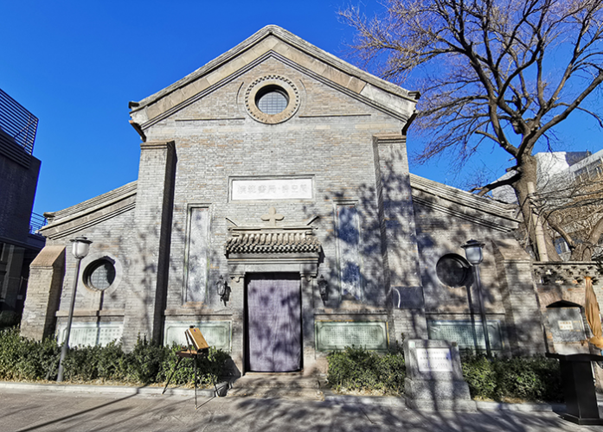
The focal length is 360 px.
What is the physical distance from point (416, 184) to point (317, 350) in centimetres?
594

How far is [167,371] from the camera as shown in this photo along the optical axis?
834 centimetres

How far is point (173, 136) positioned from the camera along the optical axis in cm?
1157

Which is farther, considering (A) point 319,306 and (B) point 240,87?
(B) point 240,87

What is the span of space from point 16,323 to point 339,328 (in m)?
13.0

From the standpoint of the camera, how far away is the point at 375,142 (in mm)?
11141

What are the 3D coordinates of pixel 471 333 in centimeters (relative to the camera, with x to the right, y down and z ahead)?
(484, 335, 1018)

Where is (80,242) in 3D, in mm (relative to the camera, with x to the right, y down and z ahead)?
(-5803, 691, 9336)

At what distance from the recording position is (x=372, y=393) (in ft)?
26.5

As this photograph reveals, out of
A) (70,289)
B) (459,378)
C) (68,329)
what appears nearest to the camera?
(459,378)

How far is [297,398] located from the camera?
26.4 ft

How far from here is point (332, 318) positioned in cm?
995

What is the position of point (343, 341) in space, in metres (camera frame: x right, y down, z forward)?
(1.17, 3.47, 9.84)

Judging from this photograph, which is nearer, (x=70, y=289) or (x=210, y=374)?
(x=210, y=374)

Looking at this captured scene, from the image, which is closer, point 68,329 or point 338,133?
point 68,329

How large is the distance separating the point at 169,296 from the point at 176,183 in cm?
346

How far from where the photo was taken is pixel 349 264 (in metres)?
10.4

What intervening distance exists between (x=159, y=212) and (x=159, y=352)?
3.91 m

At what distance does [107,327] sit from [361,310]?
23.9ft

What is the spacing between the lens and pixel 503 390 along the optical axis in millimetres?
7980

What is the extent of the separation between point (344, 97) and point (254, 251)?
233 inches

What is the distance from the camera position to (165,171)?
10852mm

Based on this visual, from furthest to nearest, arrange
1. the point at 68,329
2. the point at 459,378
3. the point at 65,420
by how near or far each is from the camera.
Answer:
the point at 68,329 → the point at 459,378 → the point at 65,420
